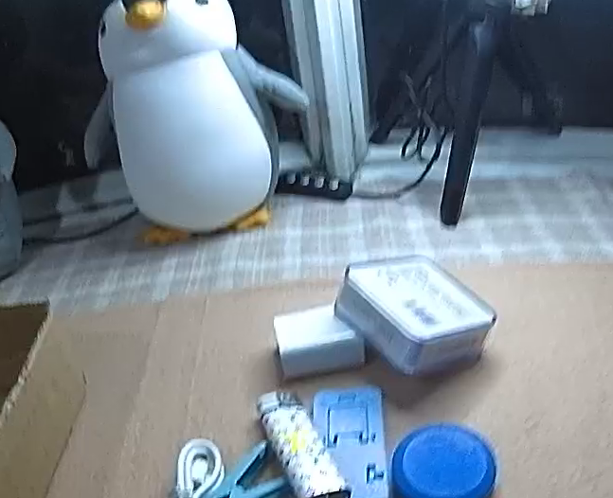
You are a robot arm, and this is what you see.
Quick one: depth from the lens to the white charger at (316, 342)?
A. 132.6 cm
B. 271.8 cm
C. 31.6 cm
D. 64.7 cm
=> C. 31.6 cm
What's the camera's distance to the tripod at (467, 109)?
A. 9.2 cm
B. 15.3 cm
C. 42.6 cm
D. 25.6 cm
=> C. 42.6 cm
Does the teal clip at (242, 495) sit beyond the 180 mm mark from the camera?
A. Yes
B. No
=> A. Yes
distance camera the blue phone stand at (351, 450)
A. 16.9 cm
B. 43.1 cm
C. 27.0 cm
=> C. 27.0 cm
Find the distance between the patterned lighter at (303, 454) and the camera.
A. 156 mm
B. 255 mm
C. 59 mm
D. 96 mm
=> B. 255 mm
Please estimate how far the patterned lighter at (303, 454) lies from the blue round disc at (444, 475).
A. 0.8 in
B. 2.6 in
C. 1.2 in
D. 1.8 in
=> B. 2.6 in
